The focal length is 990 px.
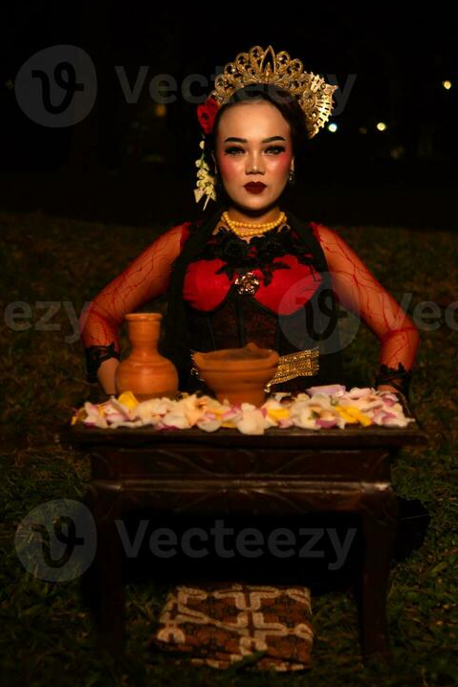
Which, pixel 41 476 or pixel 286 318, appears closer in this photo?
pixel 286 318

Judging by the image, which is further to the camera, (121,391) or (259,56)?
(259,56)

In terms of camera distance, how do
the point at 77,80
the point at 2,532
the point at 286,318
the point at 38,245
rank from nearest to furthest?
1. the point at 286,318
2. the point at 2,532
3. the point at 38,245
4. the point at 77,80

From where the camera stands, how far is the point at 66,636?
4.00m

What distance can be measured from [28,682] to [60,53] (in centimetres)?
1796

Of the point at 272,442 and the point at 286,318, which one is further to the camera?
the point at 286,318

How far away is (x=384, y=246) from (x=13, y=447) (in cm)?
481

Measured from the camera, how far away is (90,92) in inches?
559

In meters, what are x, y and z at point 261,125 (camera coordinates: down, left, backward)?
(-0.92, -0.14, -4.14)

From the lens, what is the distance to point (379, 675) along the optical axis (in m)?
3.67

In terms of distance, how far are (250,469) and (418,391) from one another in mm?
4131

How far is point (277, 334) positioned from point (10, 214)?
6.90 m

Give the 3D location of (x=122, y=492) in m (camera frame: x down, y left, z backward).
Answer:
(0.51, 0.36, -3.39)

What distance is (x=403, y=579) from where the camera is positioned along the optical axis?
4560mm

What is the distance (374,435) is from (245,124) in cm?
156

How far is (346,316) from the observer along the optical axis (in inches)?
337

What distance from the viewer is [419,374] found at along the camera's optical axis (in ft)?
24.7

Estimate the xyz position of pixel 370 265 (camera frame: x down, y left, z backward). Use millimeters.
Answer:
(-747, -1356, -9426)

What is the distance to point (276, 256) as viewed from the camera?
13.8 feet

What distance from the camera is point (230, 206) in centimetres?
431

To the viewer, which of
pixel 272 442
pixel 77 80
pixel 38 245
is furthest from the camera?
pixel 77 80

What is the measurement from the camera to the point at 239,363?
3.45 m

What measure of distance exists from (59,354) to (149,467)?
14.8 feet
